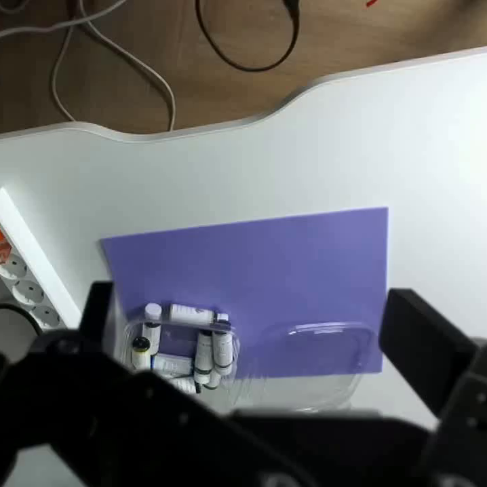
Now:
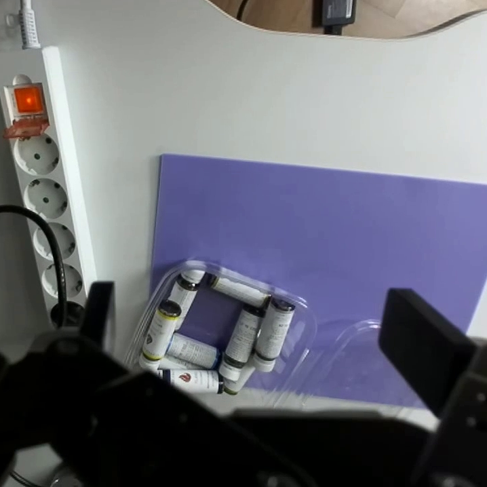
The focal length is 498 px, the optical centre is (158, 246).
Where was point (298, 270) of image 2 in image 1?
[233, 296]
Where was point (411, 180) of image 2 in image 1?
[297, 219]
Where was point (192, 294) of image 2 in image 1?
[156, 329]
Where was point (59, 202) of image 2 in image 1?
[39, 290]
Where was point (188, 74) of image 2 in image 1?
[101, 183]
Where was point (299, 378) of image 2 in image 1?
[263, 367]
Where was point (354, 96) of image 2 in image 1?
[230, 171]
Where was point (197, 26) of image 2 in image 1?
[95, 151]
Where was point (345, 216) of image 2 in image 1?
[255, 253]
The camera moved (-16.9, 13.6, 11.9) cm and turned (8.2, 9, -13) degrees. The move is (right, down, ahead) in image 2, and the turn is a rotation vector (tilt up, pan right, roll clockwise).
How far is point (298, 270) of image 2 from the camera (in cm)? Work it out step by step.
Same point in image 1: (233, 296)
Lens distortion: small
Corrected for the turn = (233, 296) rotated by (-8.2, -9, 13) degrees = (134, 375)
Disparity in x = 134 - 298 = -164 px
Pixels from centre = 134 - 158 = -24 px
Depth = (focal length * move right - pixels from centre * move ahead) / disparity = (498 * (-16.9) - (-24) * 11.9) / (-164) = (-8416.2 - (-285.6)) / (-164) = -8130.6 / (-164) = 49.6 cm
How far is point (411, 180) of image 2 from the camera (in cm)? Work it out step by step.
Same point in image 1: (297, 219)
Lens distortion: small
Corrected for the turn = (297, 219) rotated by (-8.2, -9, 13) degrees = (211, 312)
Disparity in x = 211 - 411 = -200 px
Pixels from centre = 211 - 158 = 53 px
Depth = (focal length * move right - pixels from centre * move ahead) / disparity = (498 * (-16.9) - 53 * 11.9) / (-200) = (-8416.2 - 630.7) / (-200) = -9046.9 / (-200) = 45.2 cm
